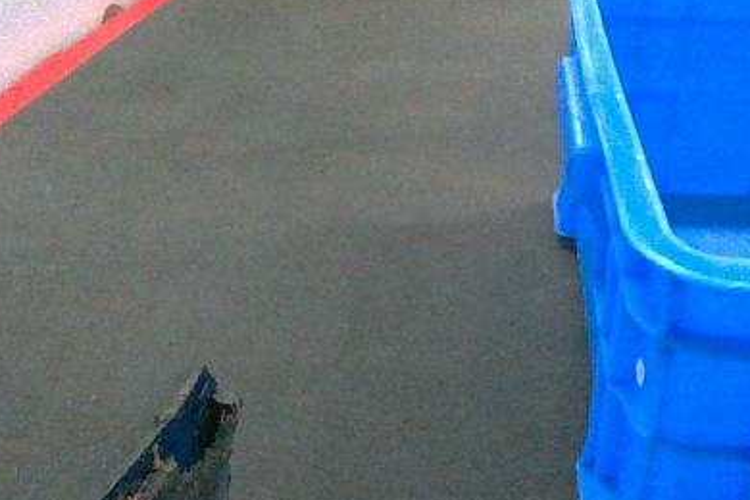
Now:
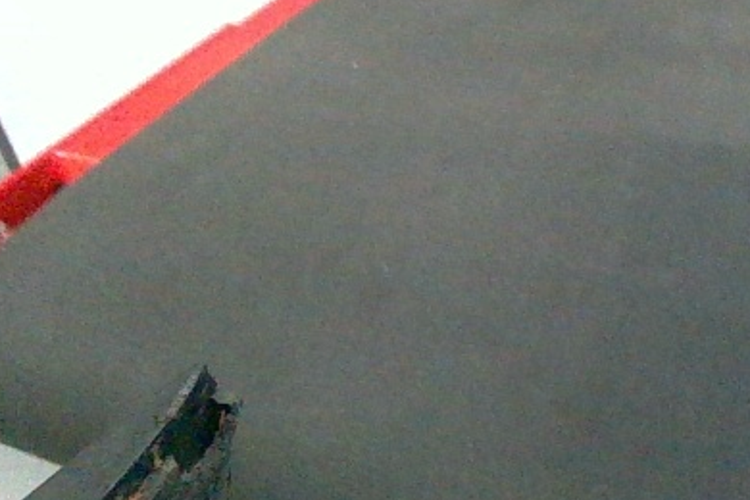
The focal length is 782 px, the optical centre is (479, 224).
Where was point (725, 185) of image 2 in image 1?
[432, 259]
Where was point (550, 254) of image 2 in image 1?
[270, 351]
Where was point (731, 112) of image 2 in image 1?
[432, 192]
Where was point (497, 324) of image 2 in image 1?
hidden
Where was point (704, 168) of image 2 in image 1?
[411, 246]
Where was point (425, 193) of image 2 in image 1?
[134, 311]
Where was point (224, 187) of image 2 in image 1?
out of view
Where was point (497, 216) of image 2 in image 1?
[212, 322]
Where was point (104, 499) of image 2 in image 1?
on the gripper
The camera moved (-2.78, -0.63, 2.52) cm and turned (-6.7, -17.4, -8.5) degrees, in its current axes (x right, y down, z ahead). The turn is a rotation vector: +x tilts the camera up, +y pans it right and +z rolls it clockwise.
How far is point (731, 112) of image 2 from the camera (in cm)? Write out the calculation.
In image 1: (432, 192)
Lens distortion: small
With the camera's turn undone = (432, 192) rotated by (6.7, 17.4, 8.5) degrees = (686, 108)
Disparity in x = 686 - 731 = -45 px
Pixels from centre = 686 - 479 = 207 px
Depth = (focal length * move right - pixels from centre * move ahead) / disparity = (782 * (-2.78) - 207 * 2.52) / (-45) = (-2173.96 - 521.64) / (-45) = -2695.6 / (-45) = 59.9 cm
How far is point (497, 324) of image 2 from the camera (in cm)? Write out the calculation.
In image 1: hidden, so can't triangulate
Depth by eye ≈ 41.6 cm
